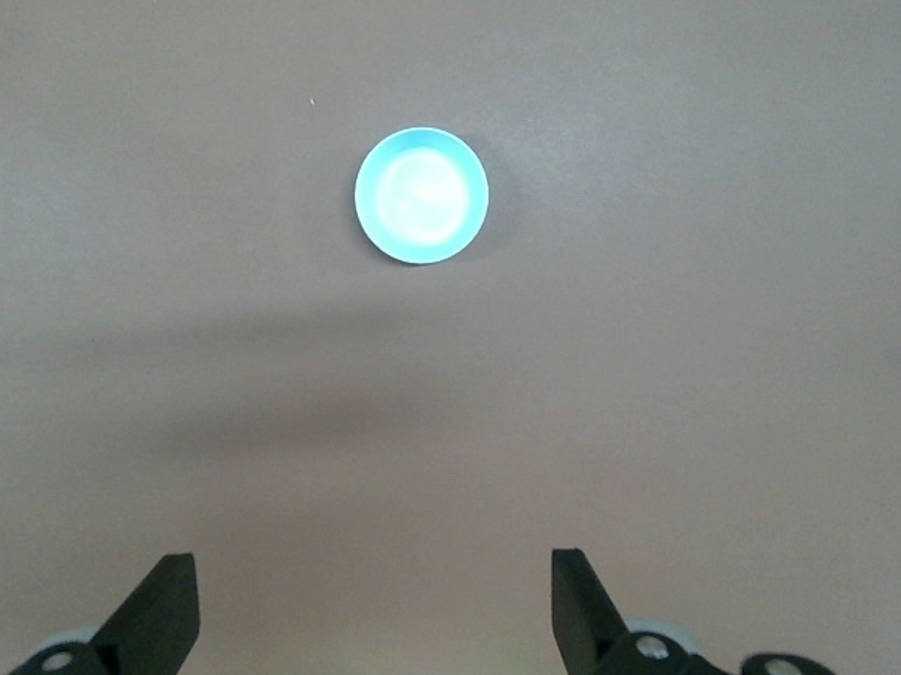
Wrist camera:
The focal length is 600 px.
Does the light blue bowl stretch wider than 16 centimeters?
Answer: no
